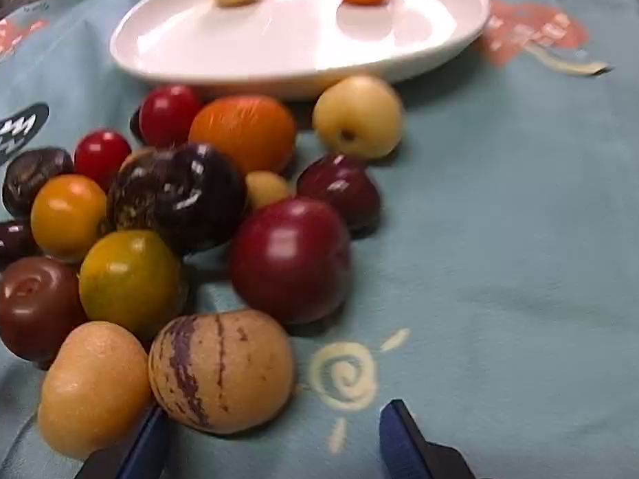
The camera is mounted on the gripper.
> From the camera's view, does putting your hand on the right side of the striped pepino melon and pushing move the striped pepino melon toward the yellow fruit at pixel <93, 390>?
Yes.
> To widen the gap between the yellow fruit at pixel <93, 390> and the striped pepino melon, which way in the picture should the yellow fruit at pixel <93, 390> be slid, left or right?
Left.
